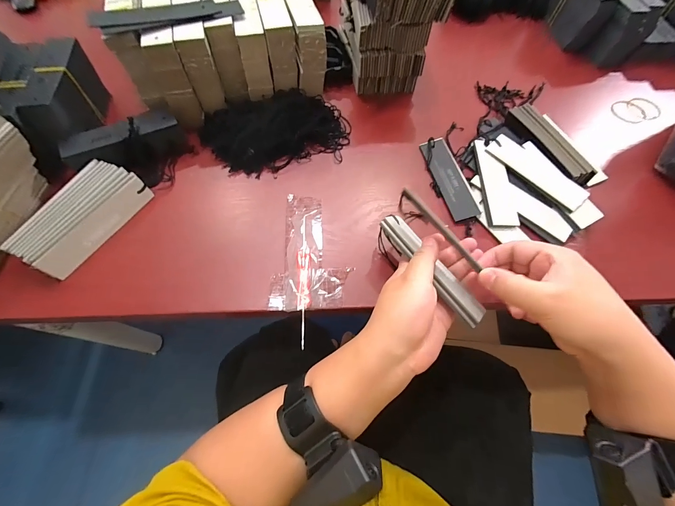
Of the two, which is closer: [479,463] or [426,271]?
[426,271]

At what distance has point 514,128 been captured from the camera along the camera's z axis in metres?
0.405

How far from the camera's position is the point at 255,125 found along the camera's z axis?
1.199 feet

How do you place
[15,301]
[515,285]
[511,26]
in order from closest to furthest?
[515,285] < [15,301] < [511,26]

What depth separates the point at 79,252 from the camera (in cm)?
31.1

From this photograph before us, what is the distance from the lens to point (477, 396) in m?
0.396

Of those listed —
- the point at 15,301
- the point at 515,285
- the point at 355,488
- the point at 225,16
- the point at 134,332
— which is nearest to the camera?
the point at 355,488

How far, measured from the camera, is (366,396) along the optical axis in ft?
0.765

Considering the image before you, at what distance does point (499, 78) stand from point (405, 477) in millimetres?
607

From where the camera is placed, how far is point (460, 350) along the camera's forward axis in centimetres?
42.3

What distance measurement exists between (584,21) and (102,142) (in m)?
0.764

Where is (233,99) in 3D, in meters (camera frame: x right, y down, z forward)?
(-0.147, -0.218, 0.422)

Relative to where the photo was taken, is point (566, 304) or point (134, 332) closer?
point (566, 304)

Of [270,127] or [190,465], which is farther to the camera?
[270,127]

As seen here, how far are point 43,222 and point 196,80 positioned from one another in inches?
9.02

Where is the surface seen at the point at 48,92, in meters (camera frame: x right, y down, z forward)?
(-0.319, -0.177, 0.328)

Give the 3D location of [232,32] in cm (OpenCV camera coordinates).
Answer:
(-12.4, -26.0, 35.0)

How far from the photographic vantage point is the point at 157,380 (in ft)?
3.390

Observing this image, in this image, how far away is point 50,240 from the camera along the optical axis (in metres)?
0.295

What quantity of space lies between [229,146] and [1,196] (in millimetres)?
237

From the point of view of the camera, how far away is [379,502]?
0.353 m

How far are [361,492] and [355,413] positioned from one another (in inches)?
1.99

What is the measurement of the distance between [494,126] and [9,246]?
583 mm
